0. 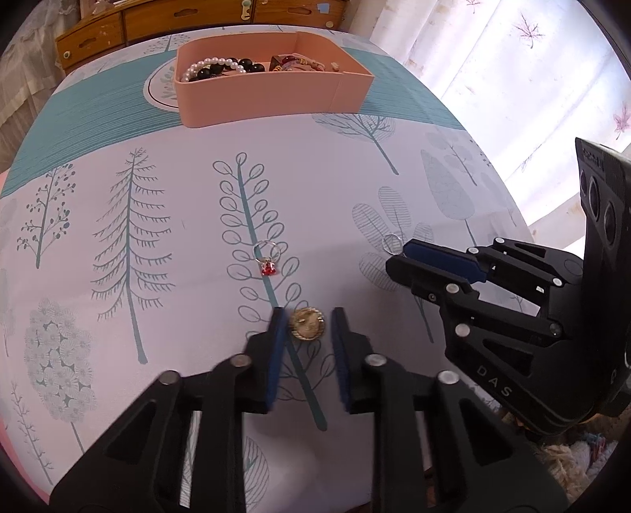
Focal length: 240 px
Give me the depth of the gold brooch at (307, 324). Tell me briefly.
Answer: 13.6 cm from the camera.
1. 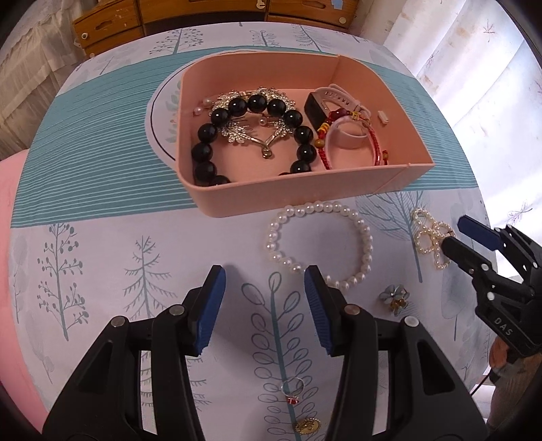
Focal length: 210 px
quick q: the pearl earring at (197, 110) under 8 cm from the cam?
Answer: no
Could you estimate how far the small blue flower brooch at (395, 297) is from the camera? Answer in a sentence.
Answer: The depth is 13.2 cm.
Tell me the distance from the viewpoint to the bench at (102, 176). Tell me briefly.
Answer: About 15.0 cm.
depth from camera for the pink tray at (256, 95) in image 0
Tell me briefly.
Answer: Maybe 18.0 cm.
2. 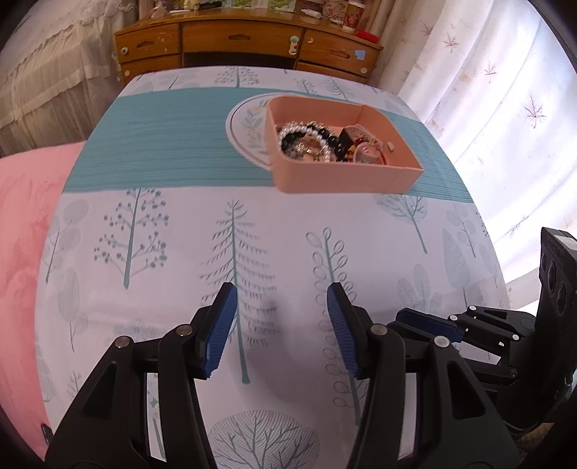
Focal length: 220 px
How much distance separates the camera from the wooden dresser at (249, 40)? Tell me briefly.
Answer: 68.8 cm, roughly.
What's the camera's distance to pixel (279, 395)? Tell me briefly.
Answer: Depth: 14.7 cm.
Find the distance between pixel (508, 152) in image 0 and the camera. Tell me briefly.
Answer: Looks like 33.8 cm.
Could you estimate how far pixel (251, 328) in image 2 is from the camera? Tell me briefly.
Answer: Roughly 17.2 cm.
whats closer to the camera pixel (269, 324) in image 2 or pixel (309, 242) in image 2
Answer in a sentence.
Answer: Pixel (269, 324) in image 2 is closest.
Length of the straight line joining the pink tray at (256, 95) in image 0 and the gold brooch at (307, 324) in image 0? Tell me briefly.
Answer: Estimated: 19.0 cm.
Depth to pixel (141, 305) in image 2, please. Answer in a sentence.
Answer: It's about 16.1 cm away.
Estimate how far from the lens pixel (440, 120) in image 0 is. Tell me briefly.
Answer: Maybe 29.5 cm.
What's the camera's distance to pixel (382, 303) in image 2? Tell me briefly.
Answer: Looks like 20.2 cm.
